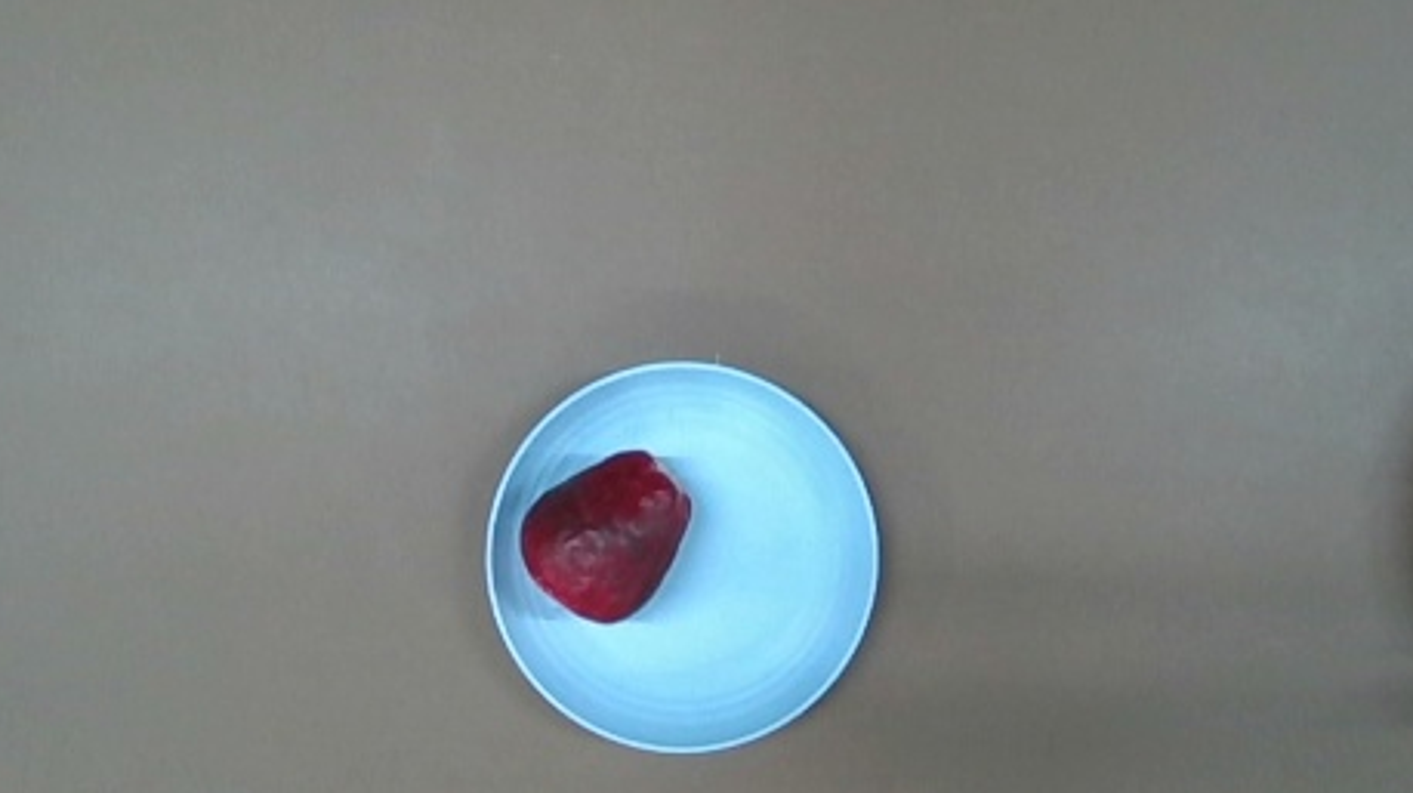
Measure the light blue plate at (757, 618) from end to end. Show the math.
Physical size ≈ 19.8 cm
Edges: (488, 558), (877, 558)
Size in the image = 877 - 488 = 389 px
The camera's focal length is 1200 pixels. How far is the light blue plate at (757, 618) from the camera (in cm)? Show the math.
Distance = focal length · physical size / size in the image = 1200 · 19.8 / 389 = 61.1 cm
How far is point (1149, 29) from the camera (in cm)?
62.7
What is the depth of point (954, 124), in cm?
62.7
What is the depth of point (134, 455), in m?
0.627
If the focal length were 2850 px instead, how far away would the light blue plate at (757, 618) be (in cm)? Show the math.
Distance = focal length · physical size / size in the image = 2850 · 19.8 / 389 = 145.1 cm
